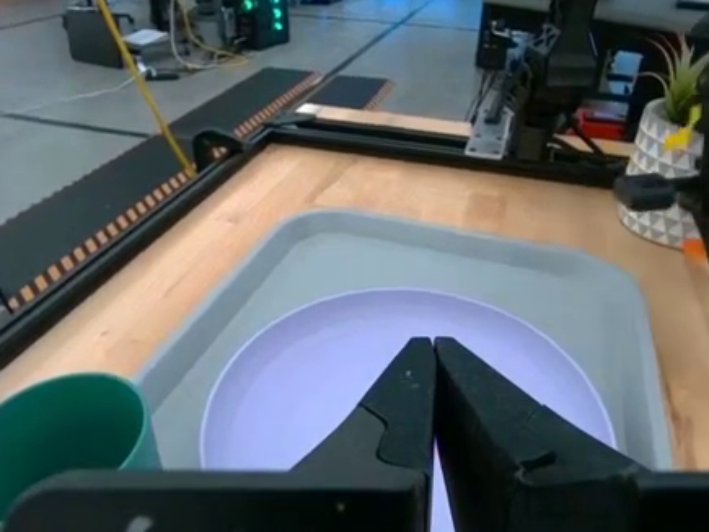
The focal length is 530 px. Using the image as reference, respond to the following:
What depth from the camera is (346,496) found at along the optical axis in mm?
34

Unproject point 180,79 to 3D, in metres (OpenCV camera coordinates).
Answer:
(-1.181, -1.267, 3.663)

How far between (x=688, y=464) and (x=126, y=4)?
16.622ft

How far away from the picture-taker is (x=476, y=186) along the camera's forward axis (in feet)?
2.183

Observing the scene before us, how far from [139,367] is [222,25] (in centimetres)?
435.5

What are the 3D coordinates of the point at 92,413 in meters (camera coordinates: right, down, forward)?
(-0.130, 0.073, 0.266)

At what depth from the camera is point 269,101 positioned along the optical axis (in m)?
3.267

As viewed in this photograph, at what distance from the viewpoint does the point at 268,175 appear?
68.6cm

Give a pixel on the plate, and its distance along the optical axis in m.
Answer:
(315, 369), 0.389 m

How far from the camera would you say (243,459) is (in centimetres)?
32.9

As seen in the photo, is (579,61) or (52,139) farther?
(52,139)

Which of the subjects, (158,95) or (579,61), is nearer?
(579,61)

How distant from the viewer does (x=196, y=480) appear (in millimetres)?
36

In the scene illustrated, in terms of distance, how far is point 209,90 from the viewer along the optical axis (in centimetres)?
345.3

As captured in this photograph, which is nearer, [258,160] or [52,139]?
[258,160]

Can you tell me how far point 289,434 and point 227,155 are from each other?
0.444 m

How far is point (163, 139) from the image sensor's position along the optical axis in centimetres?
277.3

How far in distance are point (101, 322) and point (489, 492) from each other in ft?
1.455

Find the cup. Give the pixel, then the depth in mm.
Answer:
(44, 452), 261 mm
